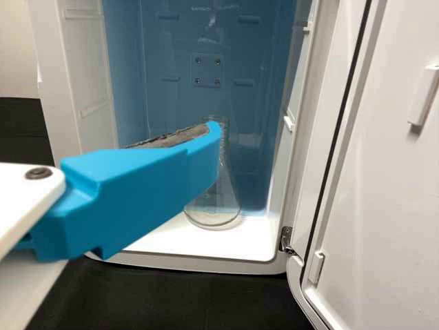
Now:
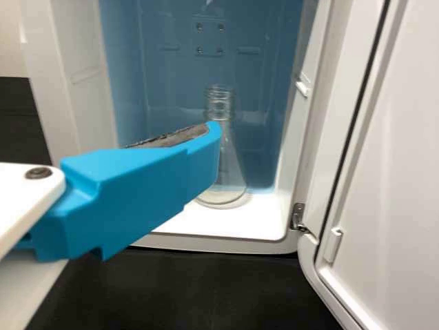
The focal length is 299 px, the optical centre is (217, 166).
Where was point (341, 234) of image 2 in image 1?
[323, 257]
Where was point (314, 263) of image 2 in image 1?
[301, 284]
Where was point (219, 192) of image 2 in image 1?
[214, 214]
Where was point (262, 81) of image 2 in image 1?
[256, 109]
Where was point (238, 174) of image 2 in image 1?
[232, 196]
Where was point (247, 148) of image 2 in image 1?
[242, 171]
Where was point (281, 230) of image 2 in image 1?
[271, 252]
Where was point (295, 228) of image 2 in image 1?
[283, 250]
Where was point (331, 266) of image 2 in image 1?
[316, 286]
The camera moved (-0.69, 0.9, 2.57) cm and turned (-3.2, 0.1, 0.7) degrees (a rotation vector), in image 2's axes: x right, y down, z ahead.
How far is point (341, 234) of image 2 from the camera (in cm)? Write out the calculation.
Same point in image 1: (323, 257)
Lens distortion: small
Without the rotation = (323, 257) rotated by (3.2, -0.1, -0.7) degrees = (322, 238)
Disparity in x = 322 - 341 = -19 px
Pixels from centre = 322 - 217 = 105 px
Depth = (focal length * move right - pixels from centre * move ahead) / disparity = (299 * (-0.69) - 105 * 2.57) / (-19) = (-206.31 - 269.85) / (-19) = -476.16 / (-19) = 25.1 cm
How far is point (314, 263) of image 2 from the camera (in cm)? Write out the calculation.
Same point in image 1: (301, 284)
Lens distortion: small
Without the rotation = (301, 284) rotated by (3.2, -0.1, -0.7) degrees = (300, 264)
Disparity in x = 300 - 314 = -14 px
Pixels from centre = 300 - 217 = 83 px
Depth = (focal length * move right - pixels from centre * move ahead) / disparity = (299 * (-0.69) - 83 * 2.57) / (-14) = (-206.31 - 213.31) / (-14) = -419.62 / (-14) = 30.0 cm
